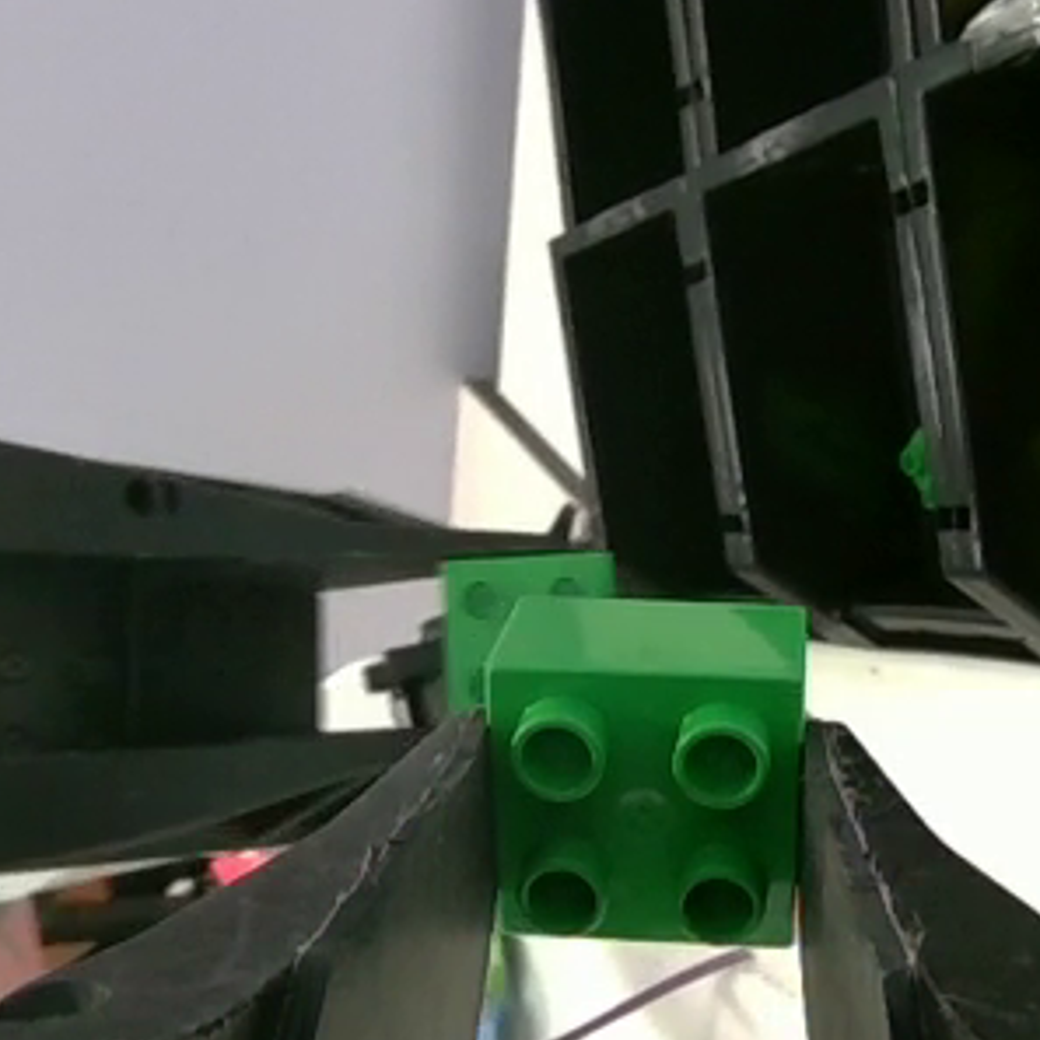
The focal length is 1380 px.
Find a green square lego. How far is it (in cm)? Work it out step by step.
Location: (646, 719)
Edges: (635, 940), (649, 604)
Size in pixels = sqrt((649 - 635)**2 + (940 - 604)**2) = 336 px
True size ~ 3.8 cm
Depth = focal length * true size / size in pixels = 1380 * 3.8 / 336 = 15.6 cm
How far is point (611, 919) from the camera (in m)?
0.15
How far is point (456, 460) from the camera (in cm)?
94.5
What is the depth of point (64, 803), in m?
0.25
